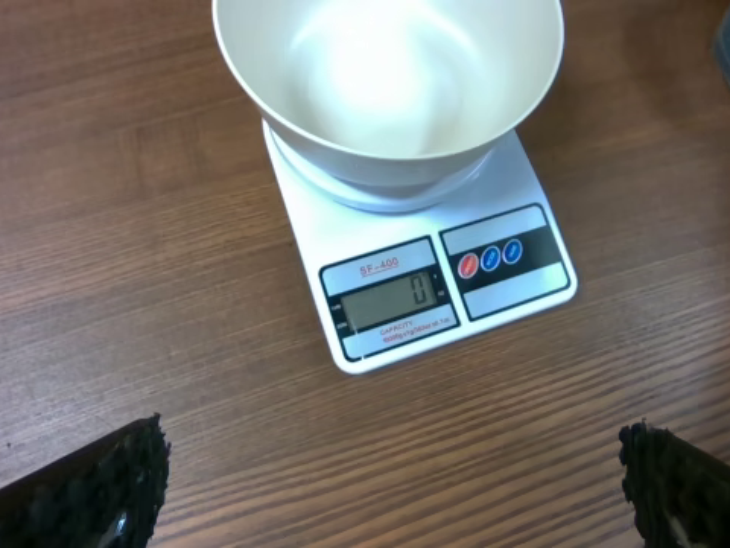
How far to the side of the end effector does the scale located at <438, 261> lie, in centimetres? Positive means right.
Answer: 1.9
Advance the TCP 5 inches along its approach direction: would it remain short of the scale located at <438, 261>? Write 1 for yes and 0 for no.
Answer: 1
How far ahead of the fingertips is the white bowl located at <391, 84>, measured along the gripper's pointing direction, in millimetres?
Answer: 243
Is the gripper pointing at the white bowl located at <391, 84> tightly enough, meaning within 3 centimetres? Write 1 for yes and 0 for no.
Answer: 0
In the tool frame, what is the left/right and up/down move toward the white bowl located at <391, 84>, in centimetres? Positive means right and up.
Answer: -0.9, 4.5
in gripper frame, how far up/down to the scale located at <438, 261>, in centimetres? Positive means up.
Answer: -4.6
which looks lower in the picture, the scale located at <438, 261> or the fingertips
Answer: the fingertips
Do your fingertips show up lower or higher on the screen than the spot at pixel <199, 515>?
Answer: higher
